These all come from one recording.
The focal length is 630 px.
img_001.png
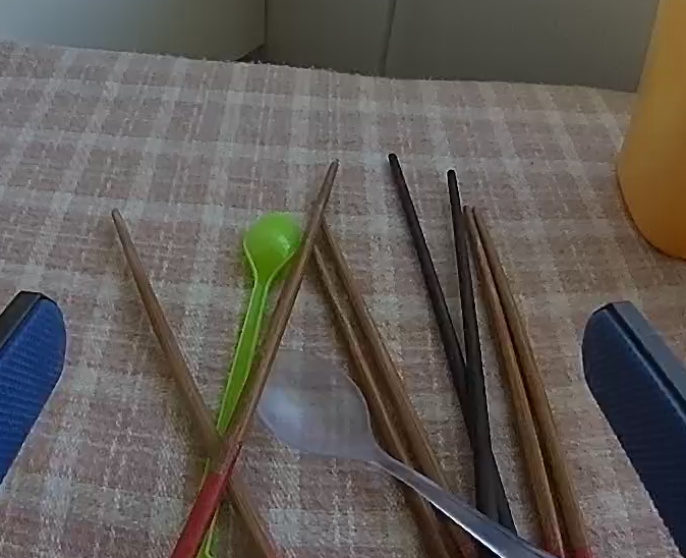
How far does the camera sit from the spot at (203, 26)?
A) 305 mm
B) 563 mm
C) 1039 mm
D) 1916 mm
B
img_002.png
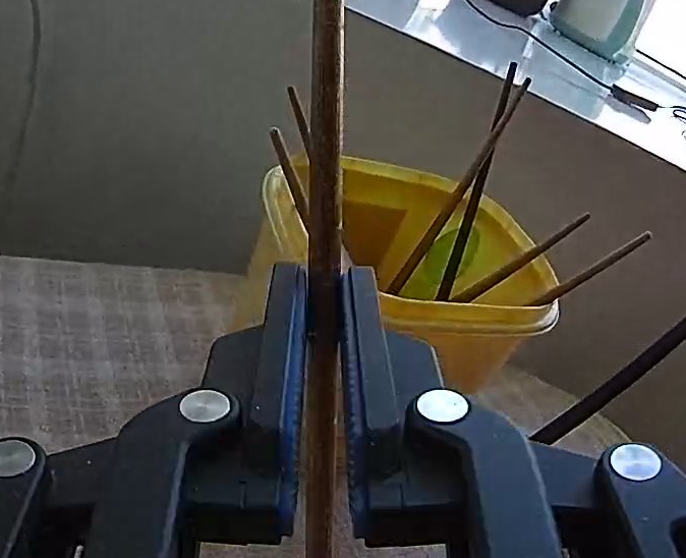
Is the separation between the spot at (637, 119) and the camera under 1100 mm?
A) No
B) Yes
B
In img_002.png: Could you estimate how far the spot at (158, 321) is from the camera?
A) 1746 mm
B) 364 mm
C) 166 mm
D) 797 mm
B
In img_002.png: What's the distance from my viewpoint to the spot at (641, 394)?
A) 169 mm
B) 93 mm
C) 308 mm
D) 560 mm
D
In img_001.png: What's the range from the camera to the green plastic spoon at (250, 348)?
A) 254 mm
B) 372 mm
A
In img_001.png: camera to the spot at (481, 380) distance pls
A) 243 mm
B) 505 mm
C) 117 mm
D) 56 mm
A
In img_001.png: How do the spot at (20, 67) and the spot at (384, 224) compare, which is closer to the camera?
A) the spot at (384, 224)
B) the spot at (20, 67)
A
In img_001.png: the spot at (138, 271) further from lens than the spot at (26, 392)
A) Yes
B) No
A
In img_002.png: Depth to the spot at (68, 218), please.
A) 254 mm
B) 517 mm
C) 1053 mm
B
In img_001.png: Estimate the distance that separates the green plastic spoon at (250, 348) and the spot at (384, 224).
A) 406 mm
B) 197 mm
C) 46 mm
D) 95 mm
D
